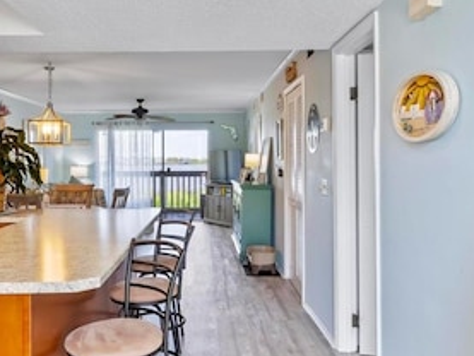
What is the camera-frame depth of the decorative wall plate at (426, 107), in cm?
185.4
